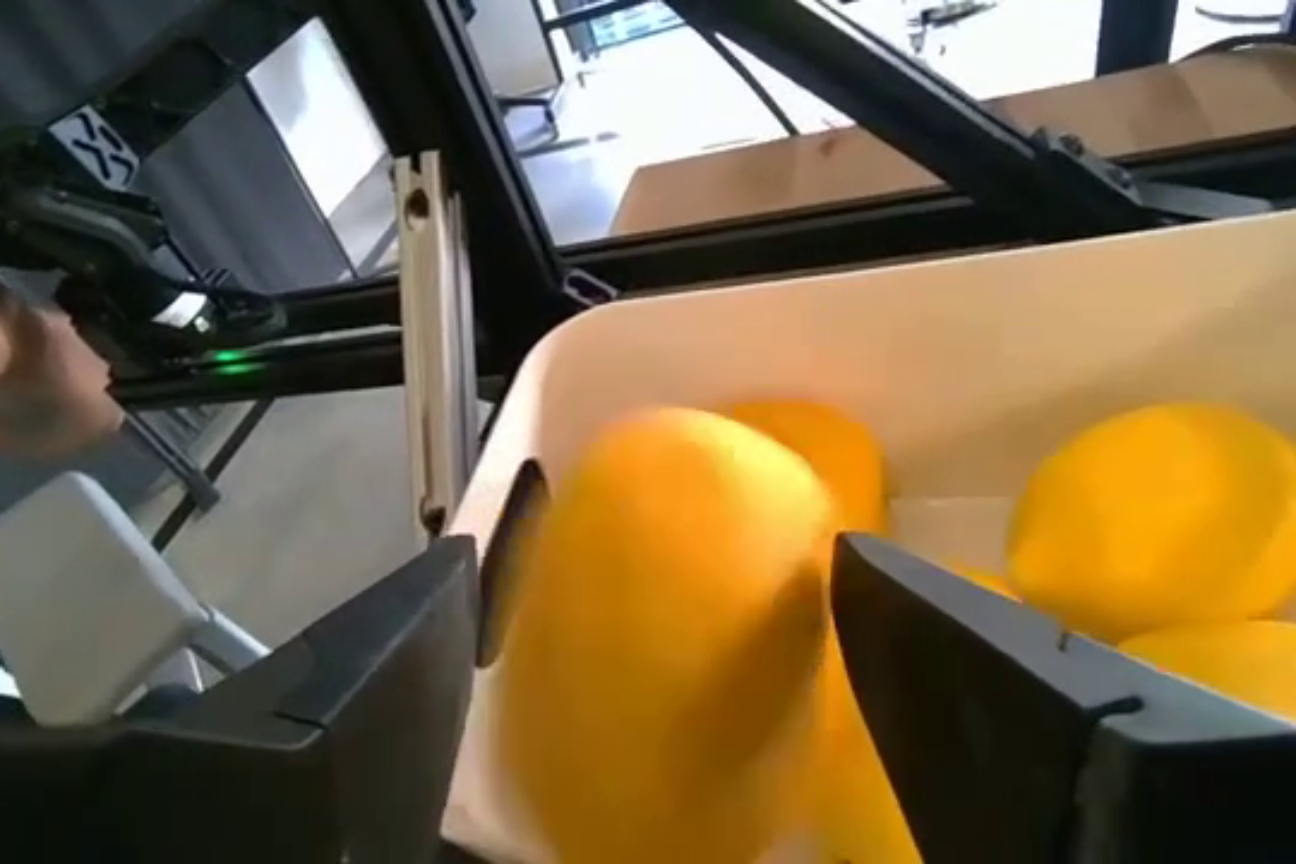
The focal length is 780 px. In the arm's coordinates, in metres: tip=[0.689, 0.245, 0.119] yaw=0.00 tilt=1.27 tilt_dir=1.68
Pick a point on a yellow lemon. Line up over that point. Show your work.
Yellow lemon: at (1174, 519)
Going straight down, the gripper lands at: (671, 564)
Error right in the picture ~ 0.084 m
Error up in the picture ~ 0.027 m
Picture right, in the arm's axes = (cos(yaw), sin(yaw)) = (cos(0.00), sin(0.00)) = (1.000, 0.000)
Picture up, in the arm's axes = (-sin(yaw), cos(yaw)) = (0.000, 1.000)
Move = error right * picture right + error up * picture up = 0.084 * (1.000, 0.000) + 0.027 * (0.000, 1.000) = (0.084, 0.027) m
Goal = tip + move = (0.689, 0.245) + (0.084, 0.027) = (0.773, 0.272) m
Length of the move = sqrt(0.084**2 + 0.027**2) = 0.088 m
Lined up already (within 0.02 m)? 0.088 >= 0.02, so no
